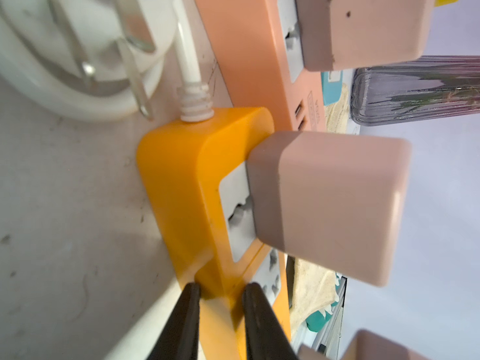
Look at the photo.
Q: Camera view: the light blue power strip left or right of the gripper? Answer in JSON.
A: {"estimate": "right"}
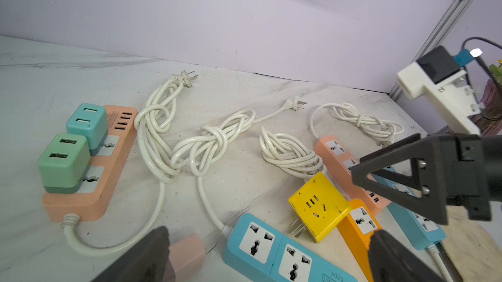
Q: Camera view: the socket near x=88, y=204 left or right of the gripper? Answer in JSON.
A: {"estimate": "left"}
